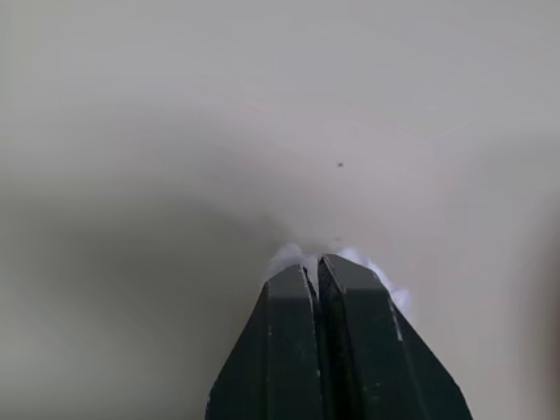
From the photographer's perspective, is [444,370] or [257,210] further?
[257,210]

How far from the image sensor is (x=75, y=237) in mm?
107

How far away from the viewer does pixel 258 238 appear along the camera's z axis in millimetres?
120

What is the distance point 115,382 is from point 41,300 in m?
0.022

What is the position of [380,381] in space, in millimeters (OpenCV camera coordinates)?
(12, 21, 61)

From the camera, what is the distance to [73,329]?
0.311 ft

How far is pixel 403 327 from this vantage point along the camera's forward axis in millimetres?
70

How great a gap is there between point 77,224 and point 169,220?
20 mm

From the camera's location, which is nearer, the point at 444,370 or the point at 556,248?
the point at 444,370

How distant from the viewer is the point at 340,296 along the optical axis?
74 mm

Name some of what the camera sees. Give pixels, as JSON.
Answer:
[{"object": "small white scrap", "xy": [398, 296]}]

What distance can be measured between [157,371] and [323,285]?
35 mm

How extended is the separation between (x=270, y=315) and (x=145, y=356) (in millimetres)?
35

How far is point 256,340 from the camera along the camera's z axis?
6.9 cm

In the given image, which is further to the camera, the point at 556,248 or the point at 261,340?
the point at 556,248

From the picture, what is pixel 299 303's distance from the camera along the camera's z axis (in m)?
0.074

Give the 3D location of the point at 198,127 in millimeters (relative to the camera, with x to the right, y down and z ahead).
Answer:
(-22, -22, 138)

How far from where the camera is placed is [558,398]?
0.120 m
